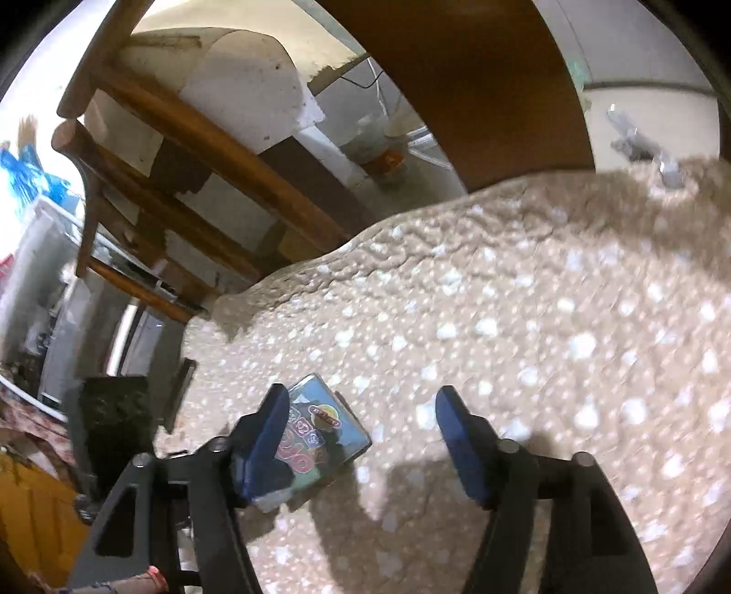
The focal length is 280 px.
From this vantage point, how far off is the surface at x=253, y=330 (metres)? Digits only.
0.372

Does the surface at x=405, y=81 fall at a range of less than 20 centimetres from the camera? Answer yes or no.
Yes

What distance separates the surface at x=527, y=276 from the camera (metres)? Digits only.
0.155

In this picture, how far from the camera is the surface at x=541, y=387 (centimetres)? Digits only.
11.8

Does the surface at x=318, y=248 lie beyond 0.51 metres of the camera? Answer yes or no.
No

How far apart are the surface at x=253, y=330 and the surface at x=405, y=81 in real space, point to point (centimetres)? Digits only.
34.6

